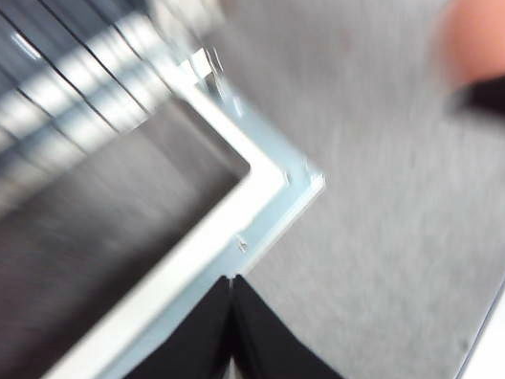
Input: How far is the rack @ x=5, y=77 from the end effector fingertips? (Unit: inches)
Output: 10.8 inches
